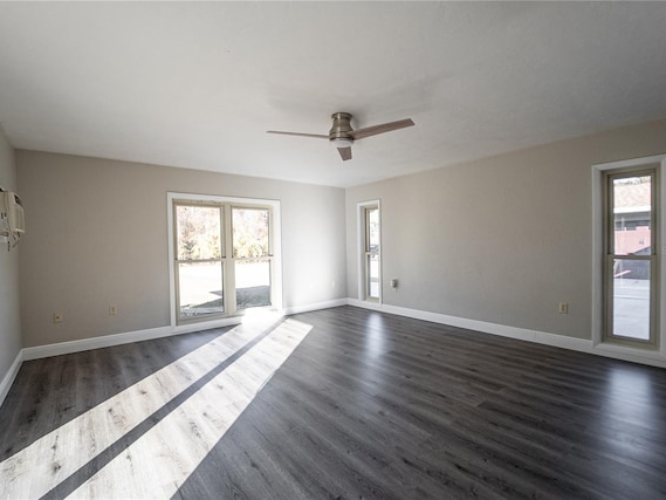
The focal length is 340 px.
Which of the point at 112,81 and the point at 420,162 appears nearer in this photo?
the point at 112,81

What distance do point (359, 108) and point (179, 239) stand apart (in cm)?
353

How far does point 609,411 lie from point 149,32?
403cm

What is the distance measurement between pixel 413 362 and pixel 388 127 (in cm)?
245

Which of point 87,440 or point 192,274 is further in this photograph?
point 192,274

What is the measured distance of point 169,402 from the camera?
284cm

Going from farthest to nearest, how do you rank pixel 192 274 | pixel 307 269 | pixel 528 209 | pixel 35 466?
pixel 307 269 > pixel 192 274 > pixel 528 209 > pixel 35 466

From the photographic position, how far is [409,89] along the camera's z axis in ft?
8.64

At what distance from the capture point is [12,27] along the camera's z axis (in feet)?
5.98

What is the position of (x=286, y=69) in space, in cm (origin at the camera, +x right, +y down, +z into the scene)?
(-32, -124, 231)

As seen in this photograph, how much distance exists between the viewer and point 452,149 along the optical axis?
4.32 metres

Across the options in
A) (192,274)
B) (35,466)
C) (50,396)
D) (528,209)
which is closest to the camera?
(35,466)

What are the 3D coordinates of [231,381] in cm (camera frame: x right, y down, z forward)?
(-99, 127, 326)

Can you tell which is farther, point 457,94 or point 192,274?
point 192,274

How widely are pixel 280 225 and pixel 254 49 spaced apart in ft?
13.6

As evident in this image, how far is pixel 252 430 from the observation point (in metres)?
2.40

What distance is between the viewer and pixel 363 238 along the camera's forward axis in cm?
683

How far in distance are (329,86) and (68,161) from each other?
370 cm

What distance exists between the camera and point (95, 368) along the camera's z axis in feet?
12.0

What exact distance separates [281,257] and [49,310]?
10.9ft

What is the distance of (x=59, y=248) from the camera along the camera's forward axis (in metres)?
4.14

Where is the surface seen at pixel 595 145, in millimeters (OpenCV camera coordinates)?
(2925, -1164, 3807)

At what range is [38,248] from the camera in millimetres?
4025
